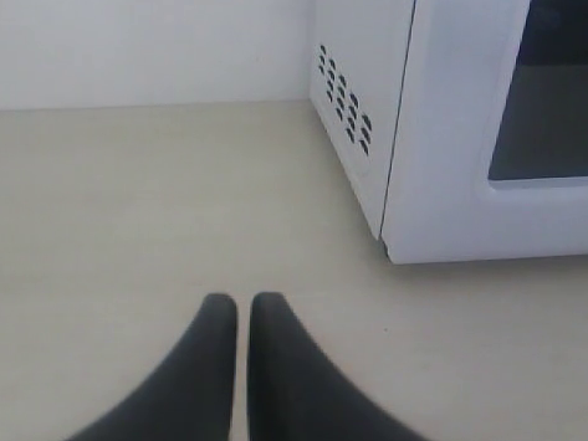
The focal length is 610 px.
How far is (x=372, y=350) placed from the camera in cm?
35.0

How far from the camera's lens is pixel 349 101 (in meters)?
0.48

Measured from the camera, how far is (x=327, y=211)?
468 millimetres

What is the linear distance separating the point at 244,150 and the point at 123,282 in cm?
20.0

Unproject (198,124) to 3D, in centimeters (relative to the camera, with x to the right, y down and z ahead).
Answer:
(-9.5, -9.5, 59.7)

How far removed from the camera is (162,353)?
34.3cm

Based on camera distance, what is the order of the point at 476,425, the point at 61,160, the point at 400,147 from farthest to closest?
the point at 61,160
the point at 400,147
the point at 476,425

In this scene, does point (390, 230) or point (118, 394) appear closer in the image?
point (118, 394)

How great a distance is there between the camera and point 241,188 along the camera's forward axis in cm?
49.6

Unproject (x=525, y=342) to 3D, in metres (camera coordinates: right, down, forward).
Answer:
(0.130, 0.068, 0.361)

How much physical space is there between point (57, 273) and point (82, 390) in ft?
0.35

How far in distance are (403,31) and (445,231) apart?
0.425ft

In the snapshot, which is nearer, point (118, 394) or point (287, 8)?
point (118, 394)

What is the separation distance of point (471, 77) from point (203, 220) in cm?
21.5

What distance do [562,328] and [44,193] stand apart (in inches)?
15.17

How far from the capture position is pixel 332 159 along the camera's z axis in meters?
0.54

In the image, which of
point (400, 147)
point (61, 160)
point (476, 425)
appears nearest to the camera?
point (476, 425)

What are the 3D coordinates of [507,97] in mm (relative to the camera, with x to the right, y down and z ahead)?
(121, -70, 356)

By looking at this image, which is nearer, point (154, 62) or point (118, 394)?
point (118, 394)

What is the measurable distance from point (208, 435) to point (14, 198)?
46.5 centimetres

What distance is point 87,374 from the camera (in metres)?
0.33

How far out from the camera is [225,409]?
0.07 meters

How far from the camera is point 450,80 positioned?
1.124 ft
